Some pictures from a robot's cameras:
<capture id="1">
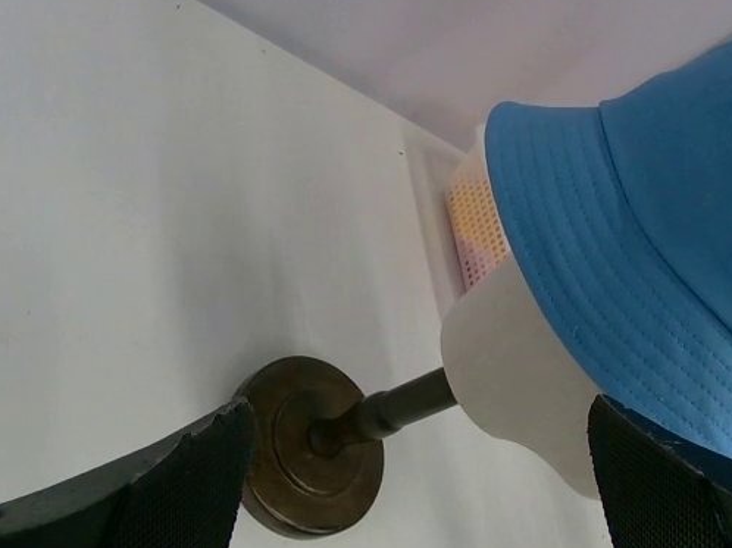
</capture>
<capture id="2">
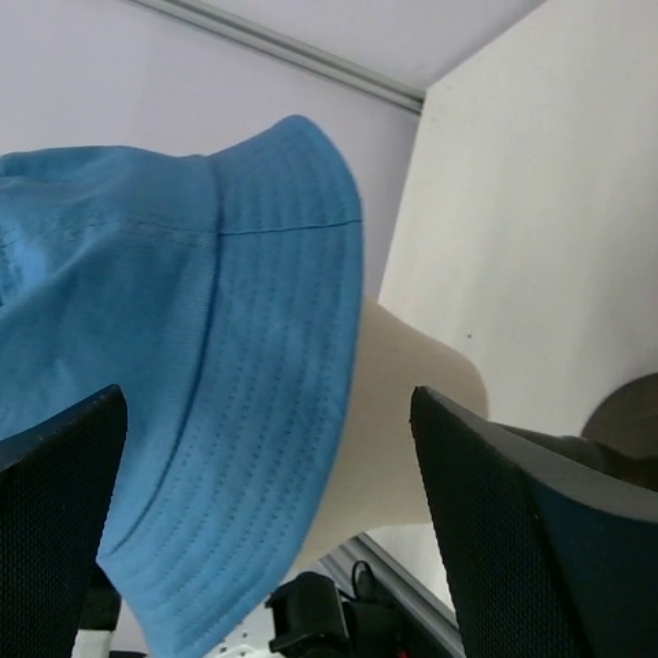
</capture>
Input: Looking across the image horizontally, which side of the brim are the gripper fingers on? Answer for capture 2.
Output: right
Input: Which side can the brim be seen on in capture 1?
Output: right
